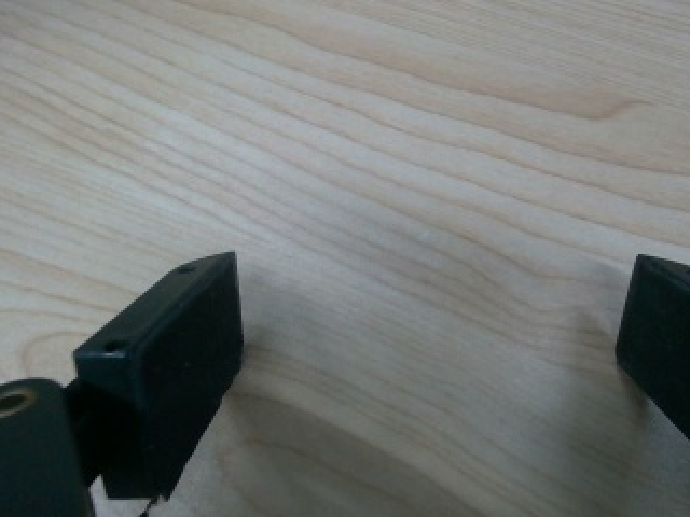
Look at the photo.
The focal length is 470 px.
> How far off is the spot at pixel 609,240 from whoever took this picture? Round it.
about 11 cm
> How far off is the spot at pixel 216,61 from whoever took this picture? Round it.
about 15 cm
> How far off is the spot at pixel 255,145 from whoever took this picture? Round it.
about 13 cm
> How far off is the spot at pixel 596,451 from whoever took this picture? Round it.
about 9 cm
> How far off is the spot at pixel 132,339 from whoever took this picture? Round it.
about 6 cm
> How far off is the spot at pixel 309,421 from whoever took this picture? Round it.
about 10 cm
